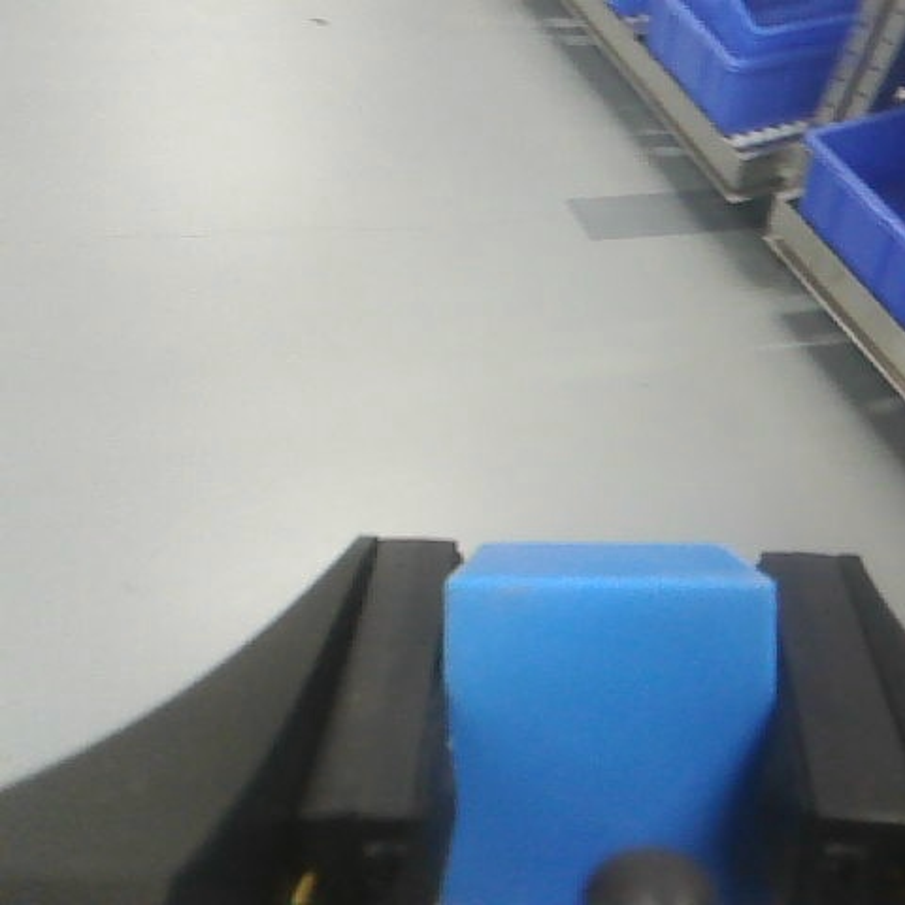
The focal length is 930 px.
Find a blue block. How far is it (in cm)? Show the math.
Pixel: (613, 717)
Edges: (610, 854), (612, 543)
Apparent span = √((612 − 610)² + (854 − 543)²) = 311 px
True span ≈ 3.4 cm
Distance from the camera = focal length × true span ÷ apparent span = 930 × 3.4 ÷ 311 = 10.2 cm
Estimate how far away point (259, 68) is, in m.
2.08
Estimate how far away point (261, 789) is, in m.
0.07
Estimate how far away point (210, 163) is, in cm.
172.2
